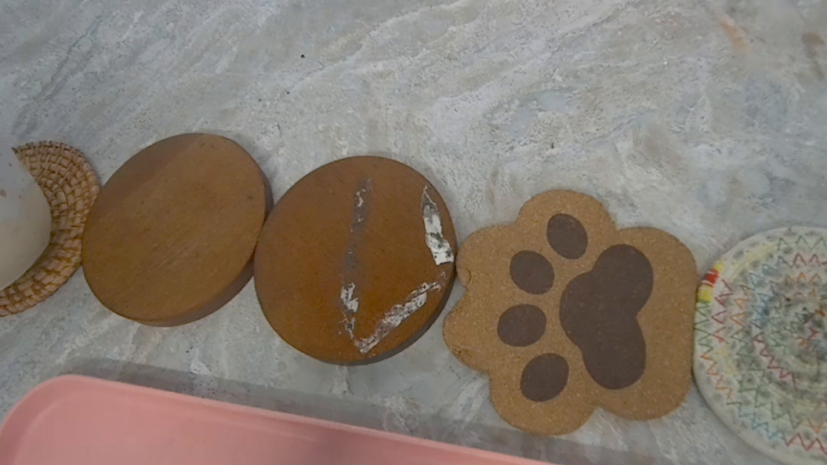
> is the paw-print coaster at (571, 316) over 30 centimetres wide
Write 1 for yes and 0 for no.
0
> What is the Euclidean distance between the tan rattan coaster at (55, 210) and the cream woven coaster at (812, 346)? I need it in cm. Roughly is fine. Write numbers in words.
forty-three centimetres
